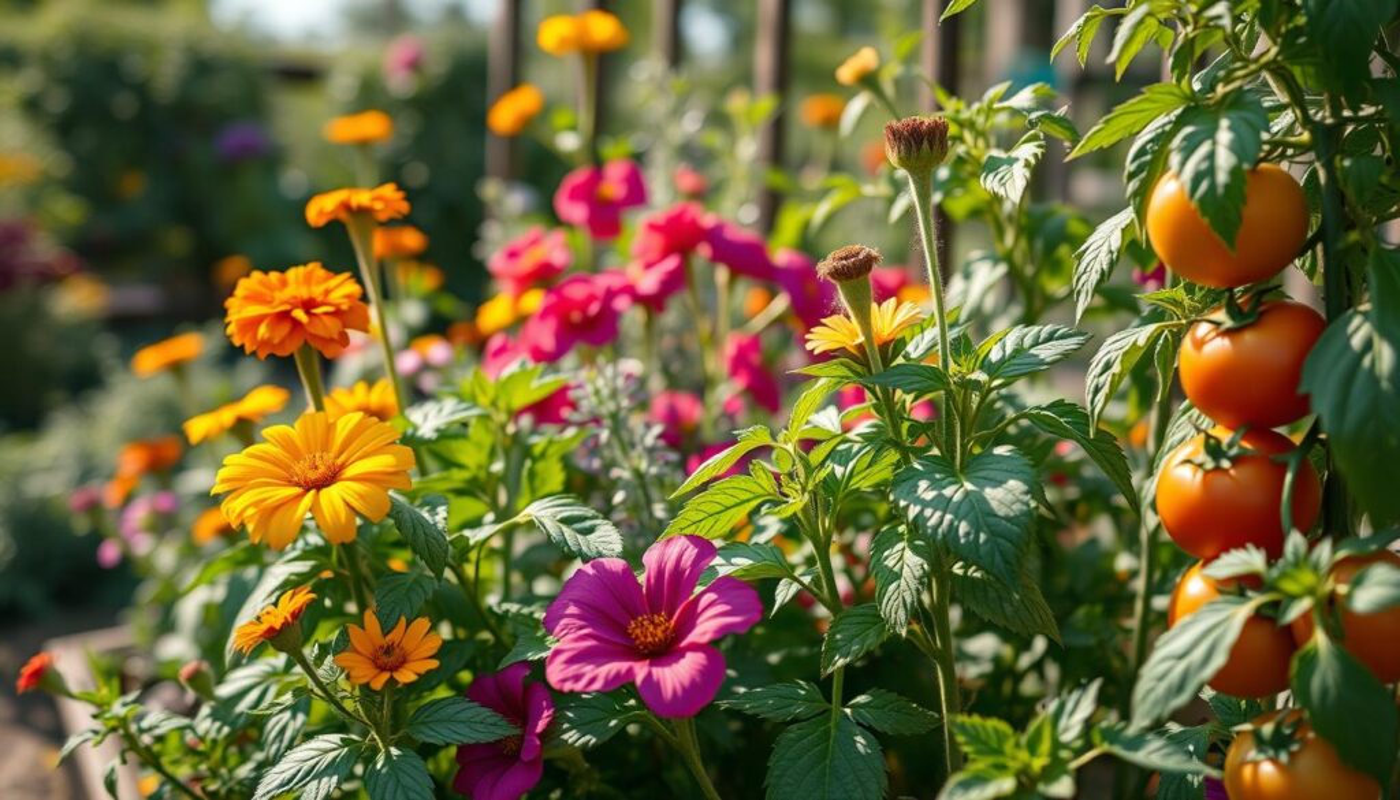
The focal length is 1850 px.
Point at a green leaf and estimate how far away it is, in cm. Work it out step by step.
Position in the image: (1220, 159)
Opposite edges: (1216, 234), (1229, 96)
Size in the image = √((1229 - 1216)² + (234 - 96)²) = 139 px
Real size ≈ 5.0 cm
Distance = focal length × real size / size in the image = 1850 × 5.0 / 139 = 66.5 cm
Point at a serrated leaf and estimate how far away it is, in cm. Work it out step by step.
Position in the image: (972, 506)
Opposite edges: (897, 473), (1030, 531)
Size in the image = √((1030 - 897)² + (531 - 473)²) = 145 px
Real size ≈ 5.6 cm
Distance = focal length × real size / size in the image = 1850 × 5.6 / 145 = 71.4 cm
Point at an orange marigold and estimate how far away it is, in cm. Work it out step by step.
Position in the image: (295, 311)
Opposite edges: (226, 317), (367, 305)
Size in the image = √((367 - 226)² + (317 - 305)²) = 142 px
Real size ≈ 6.8 cm
Distance = focal length × real size / size in the image = 1850 × 6.8 / 142 = 88.6 cm
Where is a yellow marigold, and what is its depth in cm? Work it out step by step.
Position in the image: (313, 476)
Opposite edges: (223, 502), (412, 451)
Size in the image = √((412 - 223)² + (502 - 451)²) = 196 px
Real size ≈ 8.8 cm
Distance = focal length × real size / size in the image = 1850 × 8.8 / 196 = 83.1 cm
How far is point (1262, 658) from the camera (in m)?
0.685
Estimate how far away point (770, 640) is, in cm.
98.1
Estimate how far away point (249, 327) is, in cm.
88.1
